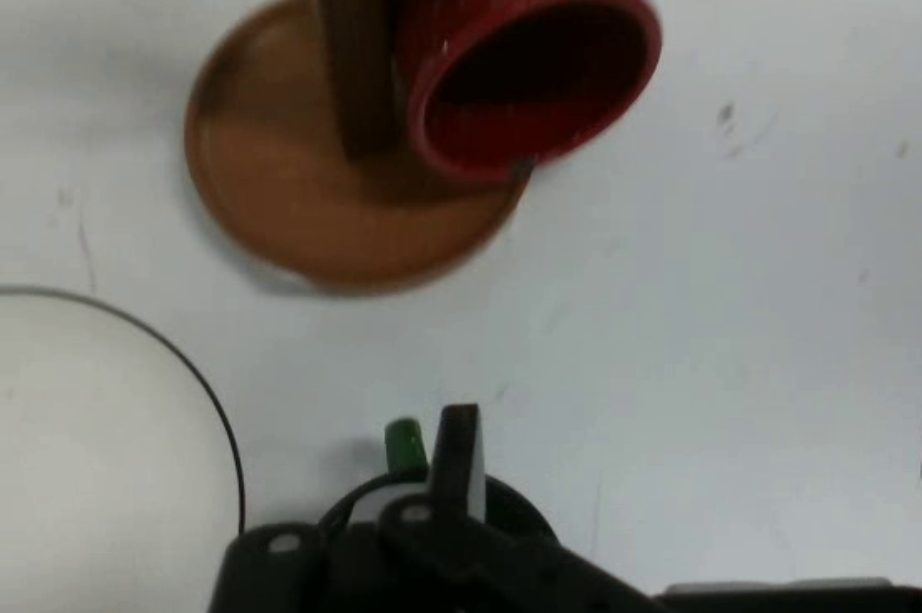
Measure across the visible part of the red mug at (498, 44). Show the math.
Actual span: about 9.4 cm
Edge pixels: (394, 54), (660, 29)
Span in the image = sqrt((660 - 394)^2 + (54 - 29)^2) = 267 px
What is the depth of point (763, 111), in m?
0.468
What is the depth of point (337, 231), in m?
0.417
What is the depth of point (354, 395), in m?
0.410
